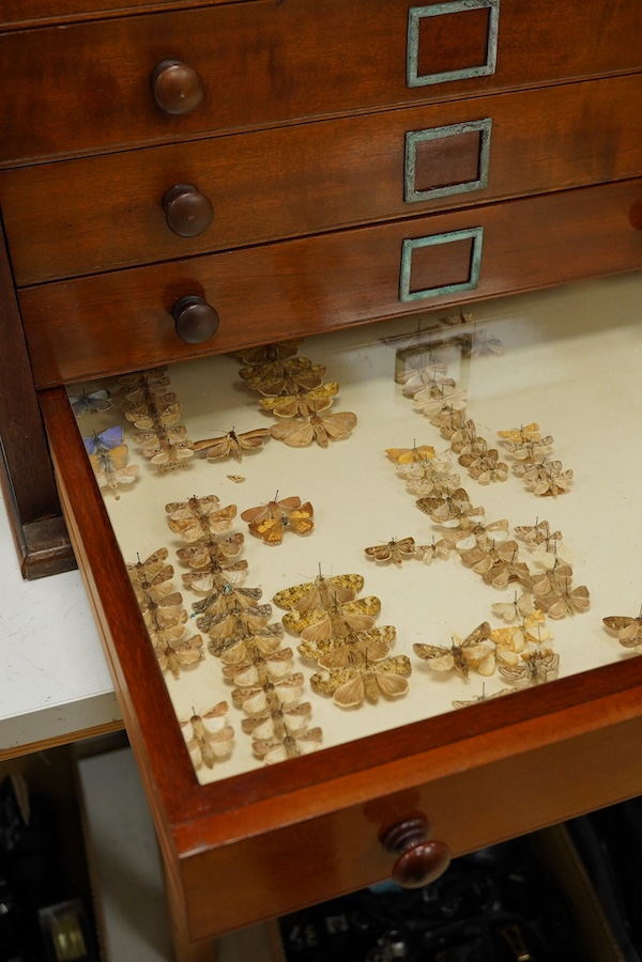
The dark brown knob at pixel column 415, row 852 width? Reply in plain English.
25 millimeters wide.
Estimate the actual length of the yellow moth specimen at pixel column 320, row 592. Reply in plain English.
It's 39 millimeters long.
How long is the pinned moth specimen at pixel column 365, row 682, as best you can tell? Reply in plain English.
My estimate is 41 millimeters.
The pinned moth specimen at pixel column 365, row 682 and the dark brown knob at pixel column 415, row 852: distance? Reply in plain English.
Roughly 78 millimeters in a straight line.
